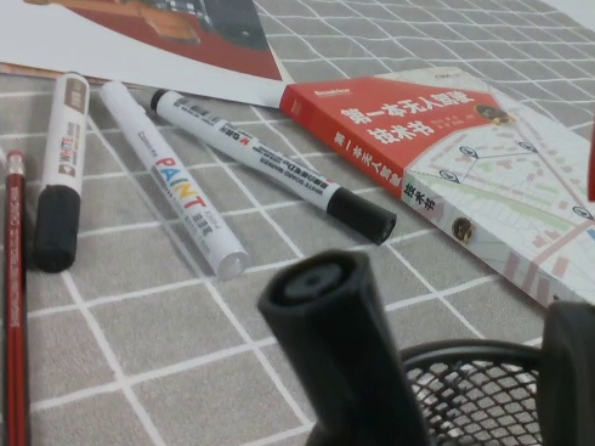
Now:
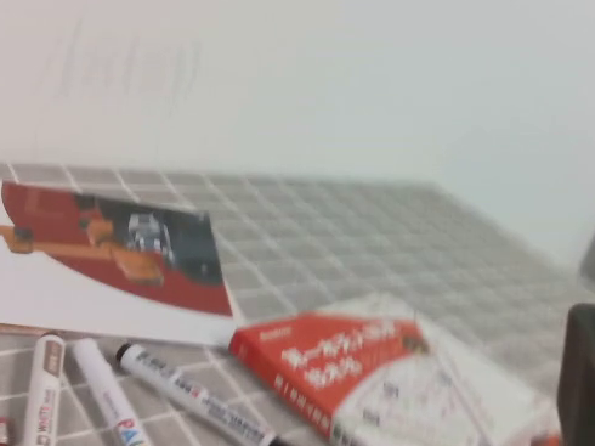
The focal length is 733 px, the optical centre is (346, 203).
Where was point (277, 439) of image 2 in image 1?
[342, 189]
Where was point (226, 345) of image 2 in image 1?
[276, 104]
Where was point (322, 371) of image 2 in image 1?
[388, 131]
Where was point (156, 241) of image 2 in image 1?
[189, 4]
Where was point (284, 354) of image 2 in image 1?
[344, 112]
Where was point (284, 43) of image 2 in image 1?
out of view
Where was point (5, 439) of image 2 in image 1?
[21, 171]
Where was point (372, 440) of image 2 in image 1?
[451, 197]
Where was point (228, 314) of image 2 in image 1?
[276, 77]
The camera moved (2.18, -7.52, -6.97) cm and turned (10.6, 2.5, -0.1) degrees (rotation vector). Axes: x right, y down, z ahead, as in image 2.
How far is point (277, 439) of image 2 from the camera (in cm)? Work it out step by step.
Same point in image 1: (342, 189)
Lens distortion: small
With the camera's turn undone = (342, 189) rotated by (-10.6, -2.5, 0.1) degrees = (310, 326)
Shift in y = 326 - 439 = -113 px
Pixels from centre = 326 - 203 = 123 px
Depth = (focal length × move down - pixels from centre × move ahead) / shift = (733 × (-7.52) - 123 × (-6.97)) / (-113) = (-5512.16 - (-857.31)) / (-113) = -4654.85 / (-113) = 41.2 cm
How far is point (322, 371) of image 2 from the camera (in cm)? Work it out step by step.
Same point in image 1: (388, 131)
Lens distortion: small
With the camera's turn undone = (388, 131) rotated by (-10.6, -2.5, 0.1) degrees = (356, 267)
Shift in y = 267 - 371 = -104 px
Pixels from centre = 267 - 203 = 64 px
Depth = (focal length × move down - pixels from centre × move ahead) / shift = (733 × (-7.52) - 64 × (-6.97)) / (-104) = (-5512.16 - (-446.08)) / (-104) = -5066.08 / (-104) = 48.7 cm
